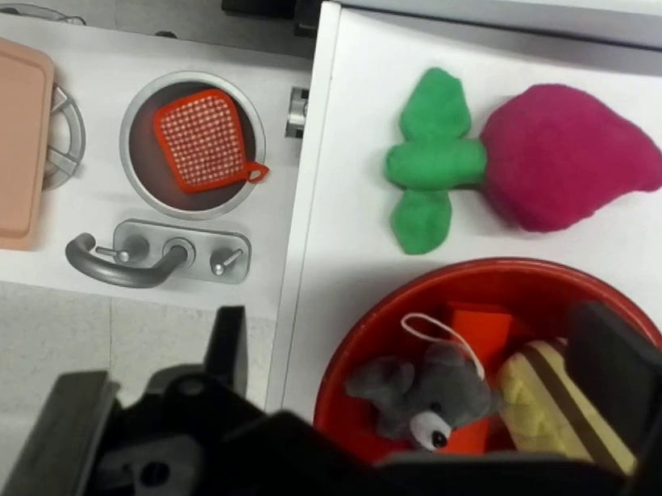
Q: How far apart, point to point, are the point at (314,374) and the red bowl at (380,329)?
A: About 0.064 m, straight-line.
Q: What's the depth of the point at (314,374) in this frame?
A: About 0.307 m from the camera.
Q: Of the sink at (142,157) and the point at (489,172), which has the smaller depth?
A: The closer one is the point at (489,172).
Q: am i right that the point at (110,80) is further from camera than the red bowl at (380,329)
A: yes
Q: Estimate depth: the grey plushy at (453,386).
A: The camera is 0.260 m from the grey plushy at (453,386).
Q: Which of the point at (102,336) and the point at (225,238) is the camera farther from?
A: The point at (102,336), by depth.
Q: Estimate depth: the point at (297,72).
A: Approximately 0.644 m.
